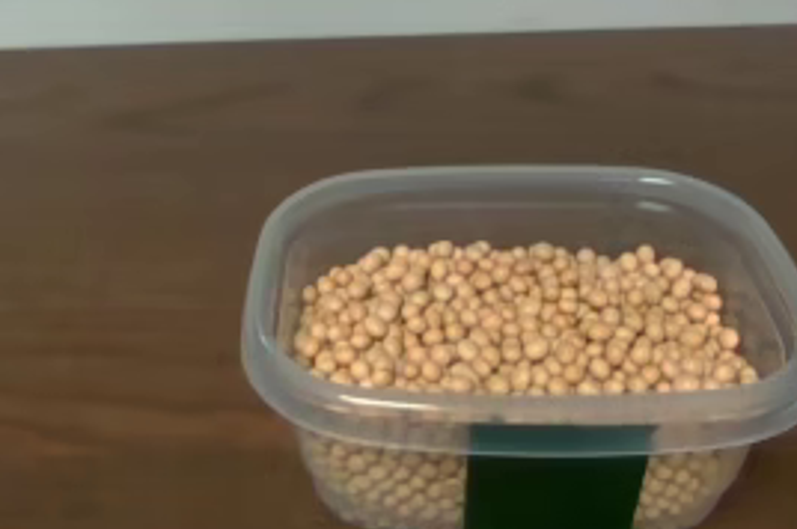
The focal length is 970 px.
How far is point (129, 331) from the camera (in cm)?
38.6
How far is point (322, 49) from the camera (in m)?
0.605
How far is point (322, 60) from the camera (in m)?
0.592
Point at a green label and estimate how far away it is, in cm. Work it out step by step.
Location: (545, 503)
Edges: (469, 490), (639, 500)
Size in the image = √((639 − 469)² + (500 − 490)²) = 170 px
True size ≈ 4.5 cm
Distance = focal length × true size / size in the image = 970 × 4.5 / 170 = 25.7 cm
